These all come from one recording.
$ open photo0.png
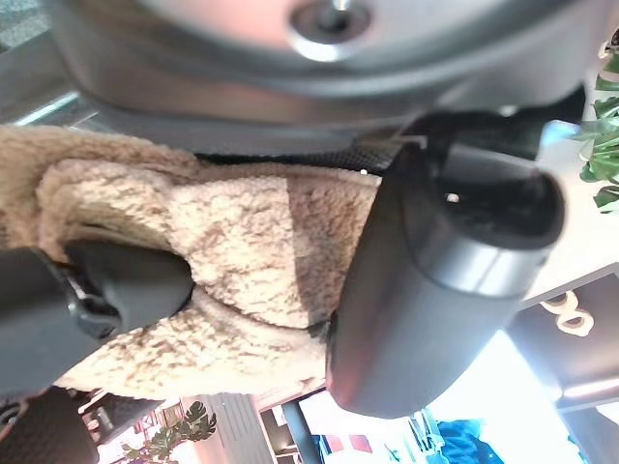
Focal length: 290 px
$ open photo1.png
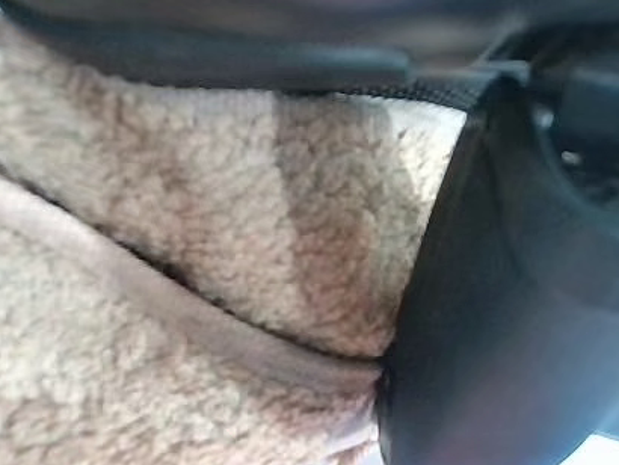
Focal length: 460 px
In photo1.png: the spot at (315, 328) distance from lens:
8.6 centimetres
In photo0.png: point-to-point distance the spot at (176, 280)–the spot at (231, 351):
2.8 centimetres
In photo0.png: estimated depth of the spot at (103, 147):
8.7 centimetres
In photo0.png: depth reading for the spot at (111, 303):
8.5 centimetres
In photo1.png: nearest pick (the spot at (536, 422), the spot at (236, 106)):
the spot at (536, 422)
